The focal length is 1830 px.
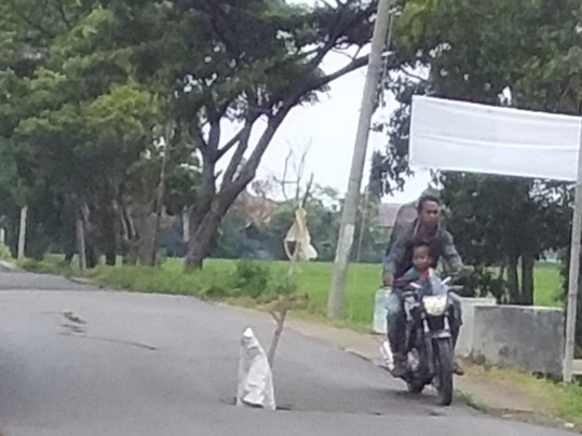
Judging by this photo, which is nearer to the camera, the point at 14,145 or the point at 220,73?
the point at 220,73

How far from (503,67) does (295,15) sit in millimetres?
9149

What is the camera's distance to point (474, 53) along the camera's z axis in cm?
3307

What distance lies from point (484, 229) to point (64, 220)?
115 feet

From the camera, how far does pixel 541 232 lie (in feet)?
112

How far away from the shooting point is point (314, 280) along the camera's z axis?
49706 mm

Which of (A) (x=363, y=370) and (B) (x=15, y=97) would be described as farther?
(B) (x=15, y=97)

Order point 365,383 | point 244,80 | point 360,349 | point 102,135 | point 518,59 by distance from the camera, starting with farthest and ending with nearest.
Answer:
1. point 102,135
2. point 244,80
3. point 518,59
4. point 360,349
5. point 365,383

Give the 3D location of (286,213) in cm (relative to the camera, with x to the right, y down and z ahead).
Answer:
(-16, -19, 7015)

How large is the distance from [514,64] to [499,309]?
1193 cm

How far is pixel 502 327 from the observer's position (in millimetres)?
20570

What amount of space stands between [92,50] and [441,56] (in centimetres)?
1359

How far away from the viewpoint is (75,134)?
48.7 metres

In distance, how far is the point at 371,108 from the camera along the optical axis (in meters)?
28.1

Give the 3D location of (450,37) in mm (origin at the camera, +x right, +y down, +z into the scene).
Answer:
(2862, -3240, 32708)

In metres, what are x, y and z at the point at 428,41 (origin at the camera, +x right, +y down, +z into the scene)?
(2.53, -3.26, 33.75)

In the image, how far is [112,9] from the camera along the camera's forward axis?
132 feet

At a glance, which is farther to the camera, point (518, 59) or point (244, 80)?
point (244, 80)

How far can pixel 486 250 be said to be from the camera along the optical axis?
113 feet

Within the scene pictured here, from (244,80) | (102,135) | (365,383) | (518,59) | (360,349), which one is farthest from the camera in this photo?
(102,135)

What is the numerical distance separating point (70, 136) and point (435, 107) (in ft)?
80.8

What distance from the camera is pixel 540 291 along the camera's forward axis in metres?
41.7

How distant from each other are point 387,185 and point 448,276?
2204 centimetres
